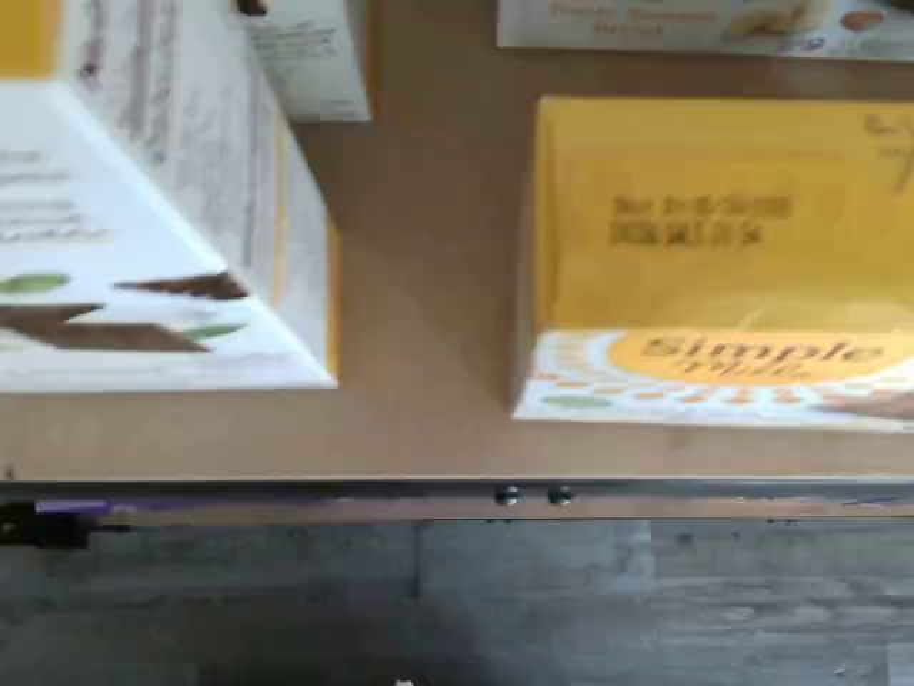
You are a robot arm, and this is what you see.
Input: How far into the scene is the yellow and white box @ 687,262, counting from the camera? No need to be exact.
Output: approx. 15cm
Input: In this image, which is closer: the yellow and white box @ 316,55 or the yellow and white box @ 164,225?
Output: the yellow and white box @ 164,225
